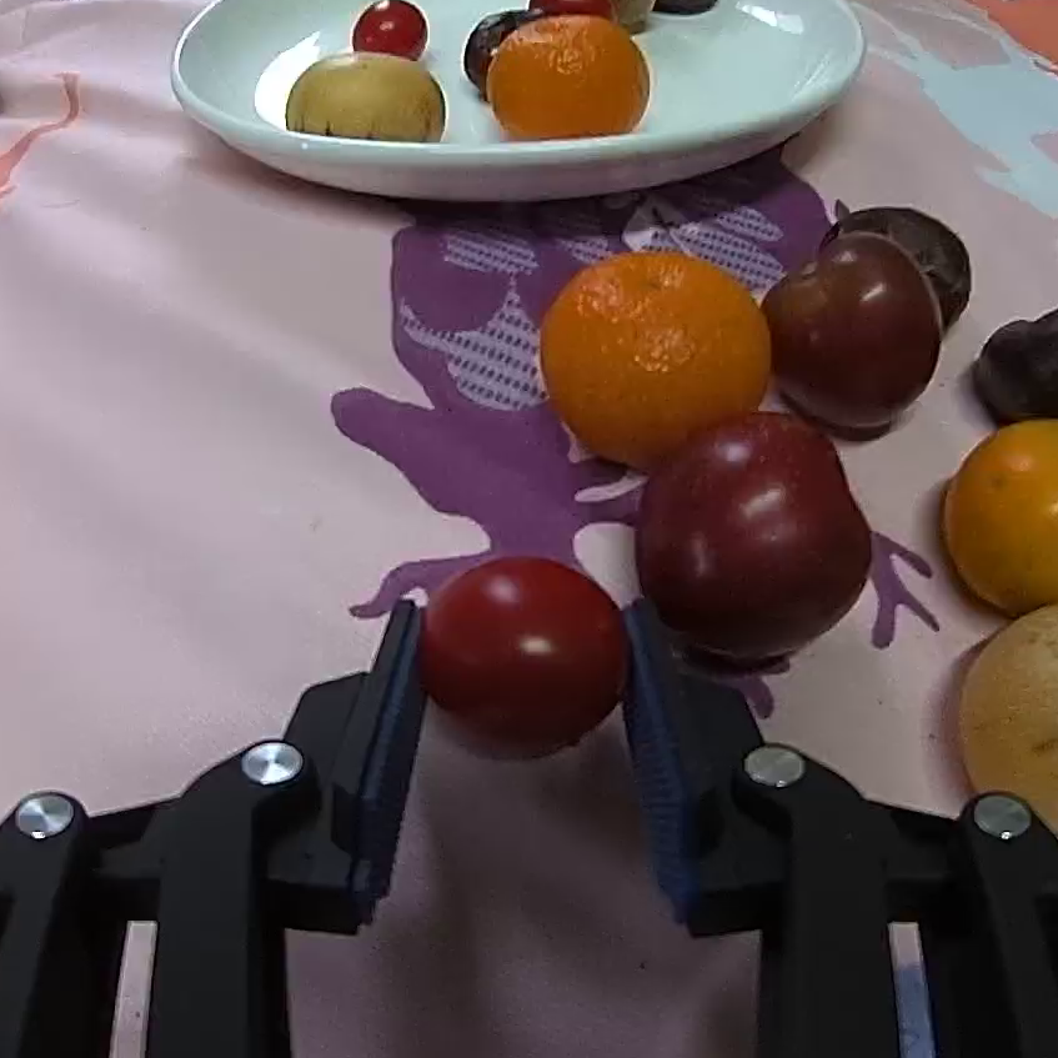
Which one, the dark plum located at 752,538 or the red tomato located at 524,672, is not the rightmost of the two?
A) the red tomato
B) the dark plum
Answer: A
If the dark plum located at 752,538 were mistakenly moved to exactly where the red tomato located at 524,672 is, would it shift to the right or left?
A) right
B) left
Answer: B
